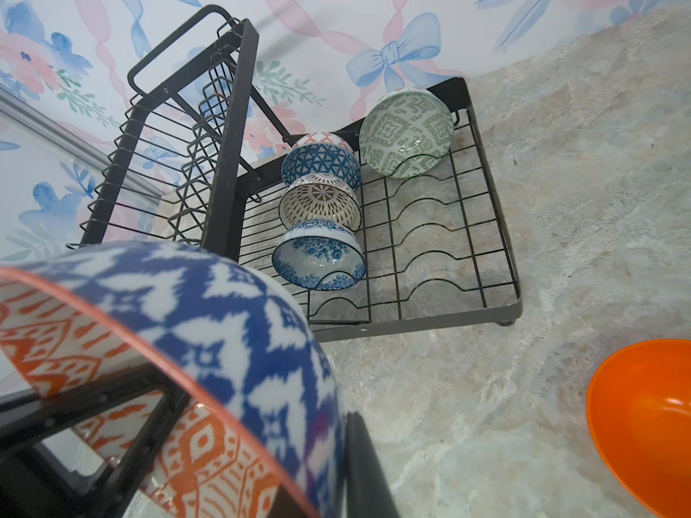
Prompt: Where along the depth axis is the spot at pixel [306, 52], counting from the camera? A rough figure will do.
Response: 472 millimetres

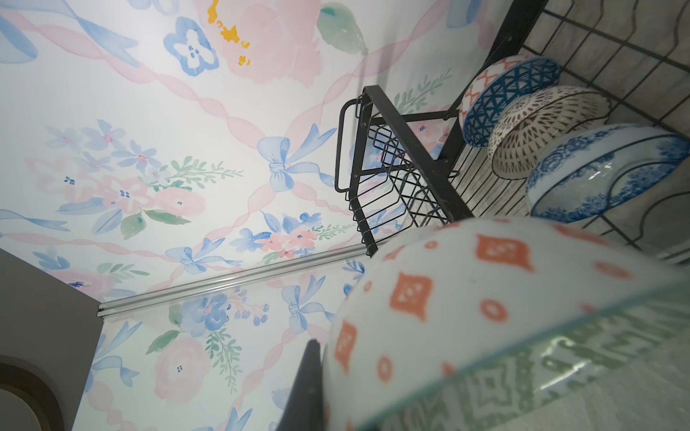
Prompt: Where along the depth axis is the spot at pixel [200, 305], counting from the camera? A rough figure will do.
Response: 747 millimetres

